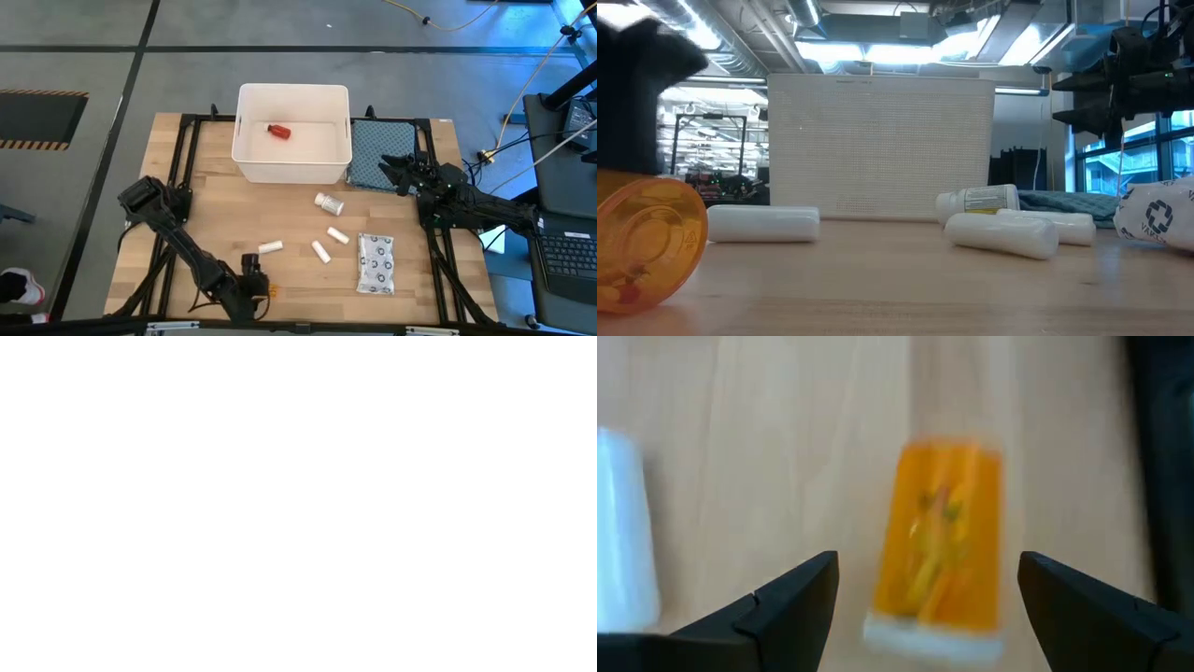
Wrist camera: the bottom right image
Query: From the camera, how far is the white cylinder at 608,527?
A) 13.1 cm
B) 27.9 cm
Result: A
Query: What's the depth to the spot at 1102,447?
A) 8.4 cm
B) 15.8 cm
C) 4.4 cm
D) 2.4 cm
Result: B
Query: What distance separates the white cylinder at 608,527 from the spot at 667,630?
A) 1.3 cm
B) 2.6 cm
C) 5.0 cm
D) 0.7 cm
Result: C
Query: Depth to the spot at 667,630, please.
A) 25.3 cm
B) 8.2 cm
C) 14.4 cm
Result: C
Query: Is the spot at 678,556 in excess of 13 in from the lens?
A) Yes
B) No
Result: B
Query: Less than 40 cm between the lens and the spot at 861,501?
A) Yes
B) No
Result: A
